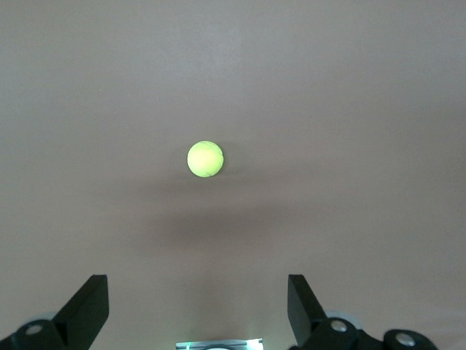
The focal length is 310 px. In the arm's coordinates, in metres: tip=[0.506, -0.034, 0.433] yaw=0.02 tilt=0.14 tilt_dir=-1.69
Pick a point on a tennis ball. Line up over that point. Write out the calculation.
Tennis ball: pixel (205, 158)
Going straight down, the gripper lands at: (216, 148)
Offset right in the picture ≈ -0.018 m
Offset up in the picture ≈ -0.016 m
Picture right, in the arm's axes = (cos(yaw), sin(yaw)) = (cos(0.02), sin(0.02)) = (1.000, 0.020)
Picture up, in the arm's axes = (-sin(yaw), cos(yaw)) = (-0.020, 1.000)
Move = offset right × picture right + offset up × picture up = -0.018 × (1.000, 0.020) + (-0.016) × (-0.020, 1.000) = (-0.018, -0.016) m
New position = tip + move = (0.506, -0.034) + (-0.018, -0.016) = (0.488, -0.050) m
Distance to move = √((-0.018)² + (-0.016)²) = 0.024 m
Already lined up (within 0.02 m)? 0.024 ≥ 0.02, so no
